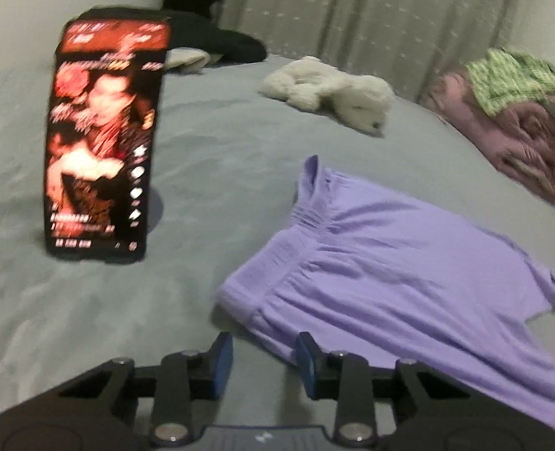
extra depth of the surface at x=418, y=126 over the surface at x=345, y=143 (cm): 38.2
the surface at x=126, y=309 distance from the surface at x=195, y=29 (cm): 80.6
farther one between the surface at x=195, y=29 and the surface at x=300, y=52: surface at x=300, y=52
shallower of the surface at x=328, y=278 and the surface at x=126, y=309: surface at x=126, y=309
3D distance between the surface at x=409, y=393 and the surface at x=418, y=126 (cm): 95.6
camera range to the surface at x=409, y=393 (cm): 6.8
direct distance the surface at x=345, y=143–the surface at x=328, y=278 (cm): 32.8
